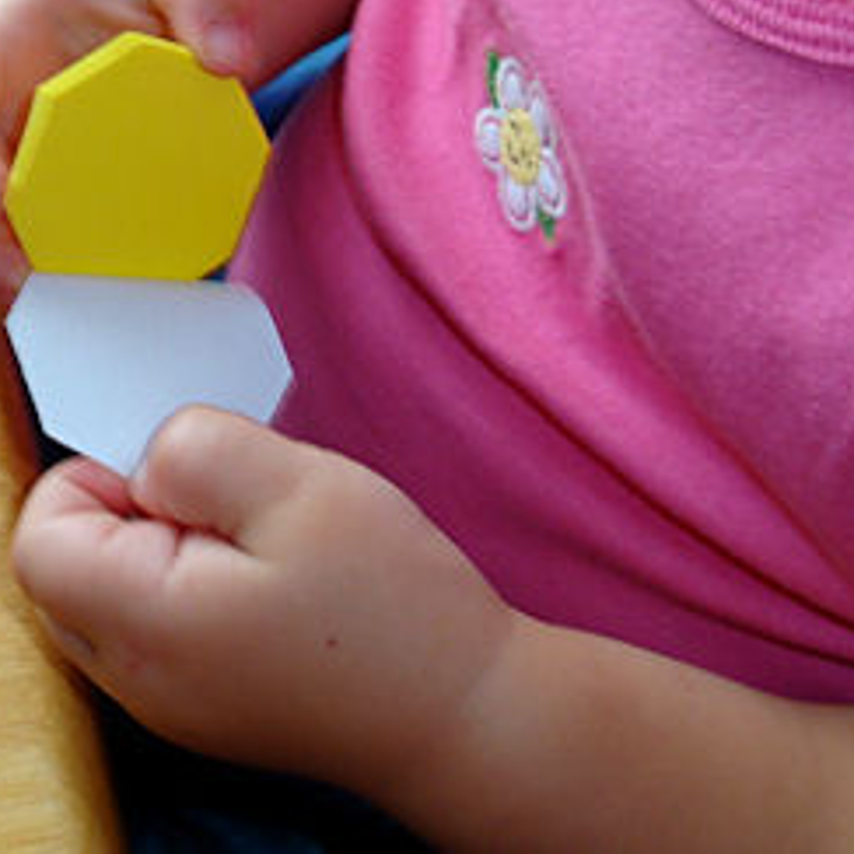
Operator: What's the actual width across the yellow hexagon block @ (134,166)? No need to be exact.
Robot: 42 millimetres
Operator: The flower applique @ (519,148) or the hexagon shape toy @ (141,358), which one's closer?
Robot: The hexagon shape toy
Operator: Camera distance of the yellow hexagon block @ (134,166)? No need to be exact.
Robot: 356 millimetres
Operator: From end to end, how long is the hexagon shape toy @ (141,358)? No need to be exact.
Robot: 43 millimetres
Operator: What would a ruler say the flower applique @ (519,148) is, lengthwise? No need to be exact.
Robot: 37 millimetres
